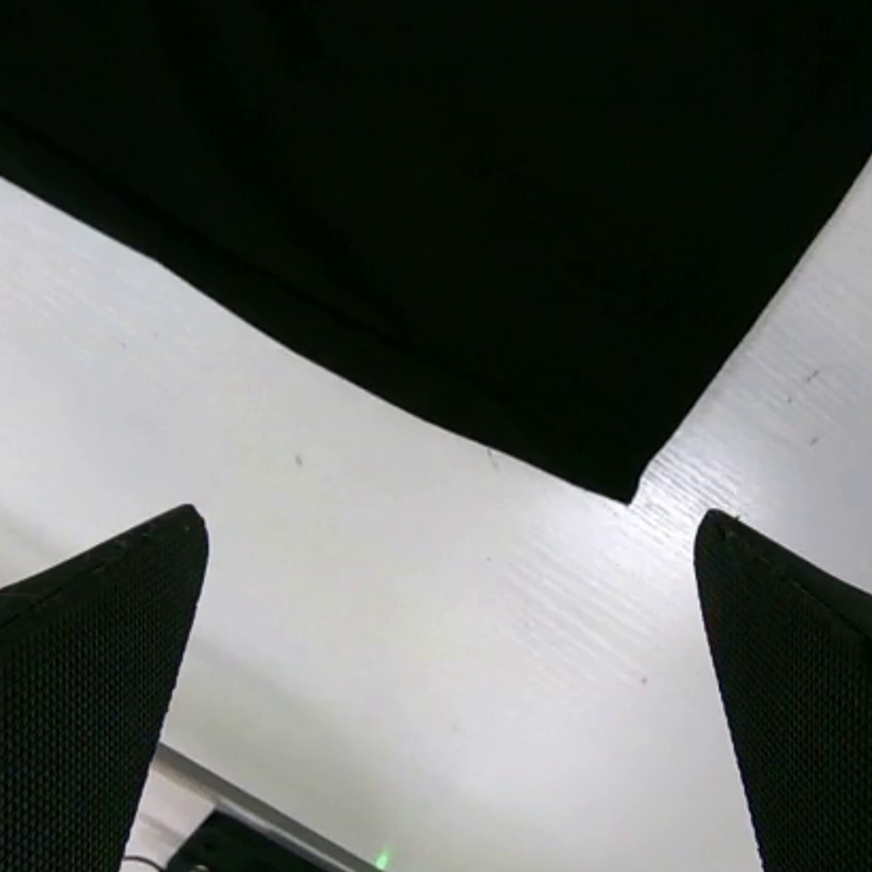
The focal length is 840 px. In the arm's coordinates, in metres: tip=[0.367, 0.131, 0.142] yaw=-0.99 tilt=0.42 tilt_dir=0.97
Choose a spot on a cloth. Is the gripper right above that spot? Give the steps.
Cloth: at (507, 162)
Where the gripper would land: (533, 291)
Offset right in the picture: about -0.008 m
Offset up in the picture: about 0.039 m
Picture right, in the arm's axes = (cos(yaw), sin(yaw)) = (cos(-0.99), sin(-0.99)) = (0.549, -0.836)
Picture up, in the arm's axes = (-sin(yaw), cos(yaw)) = (0.836, 0.549)
Move = offset right * picture right + offset up * picture up = -0.008 * (0.549, -0.836) + 0.039 * (0.836, 0.549) = (0.028, 0.028) m
Target = tip + move = (0.367, 0.131) + (0.028, 0.028) = (0.395, 0.159) m
Distance to move = sqrt(0.028^2 + 0.028^2) = 0.040 m
Lined up (within 0.02 m)? 0.040 >= 0.02, so no
